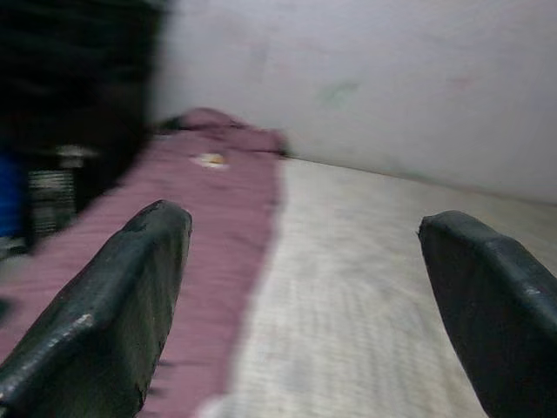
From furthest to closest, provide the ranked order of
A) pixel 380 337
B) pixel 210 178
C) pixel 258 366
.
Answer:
pixel 210 178, pixel 380 337, pixel 258 366

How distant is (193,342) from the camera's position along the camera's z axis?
0.502m

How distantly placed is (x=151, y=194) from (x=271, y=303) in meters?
0.430

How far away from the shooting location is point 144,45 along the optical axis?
99.1 centimetres

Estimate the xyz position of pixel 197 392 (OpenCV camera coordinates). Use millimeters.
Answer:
(-100, 231, 437)

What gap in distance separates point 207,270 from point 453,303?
1.964ft

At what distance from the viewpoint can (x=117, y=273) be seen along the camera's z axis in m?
0.064

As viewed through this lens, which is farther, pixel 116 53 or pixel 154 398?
pixel 116 53

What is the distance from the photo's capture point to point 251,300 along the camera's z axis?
62.4 cm

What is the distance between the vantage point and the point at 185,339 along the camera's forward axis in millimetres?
507

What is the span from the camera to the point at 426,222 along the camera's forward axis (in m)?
0.102

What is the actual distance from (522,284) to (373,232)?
90.8cm

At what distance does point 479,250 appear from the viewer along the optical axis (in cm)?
7.5

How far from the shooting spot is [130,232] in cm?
7.5

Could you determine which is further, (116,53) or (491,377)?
(116,53)

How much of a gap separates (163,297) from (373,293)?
0.685m

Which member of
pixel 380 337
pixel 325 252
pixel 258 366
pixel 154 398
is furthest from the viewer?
pixel 325 252

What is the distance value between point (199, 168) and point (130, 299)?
3.256 feet

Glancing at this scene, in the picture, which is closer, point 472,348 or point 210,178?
point 472,348

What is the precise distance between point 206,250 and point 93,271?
0.660m

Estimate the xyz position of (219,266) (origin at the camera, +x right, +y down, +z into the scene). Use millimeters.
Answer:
(-110, 116, 668)

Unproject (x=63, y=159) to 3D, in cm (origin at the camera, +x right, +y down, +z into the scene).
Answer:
(-64.9, -13.7, 106.8)

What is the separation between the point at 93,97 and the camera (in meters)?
0.978
